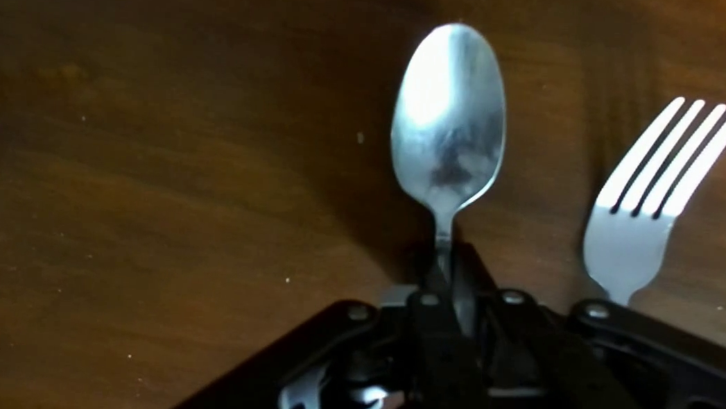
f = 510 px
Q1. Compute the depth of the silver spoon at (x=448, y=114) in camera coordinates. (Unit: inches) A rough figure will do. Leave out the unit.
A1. 6

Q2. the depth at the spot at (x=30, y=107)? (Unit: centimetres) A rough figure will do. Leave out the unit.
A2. 16

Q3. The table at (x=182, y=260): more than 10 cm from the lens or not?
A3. yes

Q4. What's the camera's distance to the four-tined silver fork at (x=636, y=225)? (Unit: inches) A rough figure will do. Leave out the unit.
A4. 7

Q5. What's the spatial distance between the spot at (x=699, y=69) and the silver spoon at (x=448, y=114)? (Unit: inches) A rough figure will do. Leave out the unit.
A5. 3

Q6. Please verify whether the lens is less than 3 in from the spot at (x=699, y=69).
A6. no

